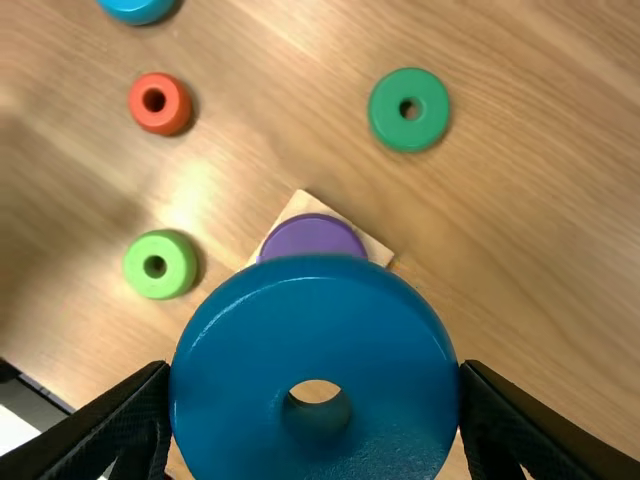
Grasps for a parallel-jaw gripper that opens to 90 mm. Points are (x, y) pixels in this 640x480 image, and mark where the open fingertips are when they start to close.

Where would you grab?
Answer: [[363, 78], [445, 149]]

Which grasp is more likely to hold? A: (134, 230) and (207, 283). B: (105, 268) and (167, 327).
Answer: A

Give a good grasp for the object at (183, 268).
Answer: [[148, 217], [183, 308]]

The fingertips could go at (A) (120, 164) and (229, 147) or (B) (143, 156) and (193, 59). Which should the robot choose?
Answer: B

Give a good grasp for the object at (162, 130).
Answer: [[144, 145], [185, 68]]

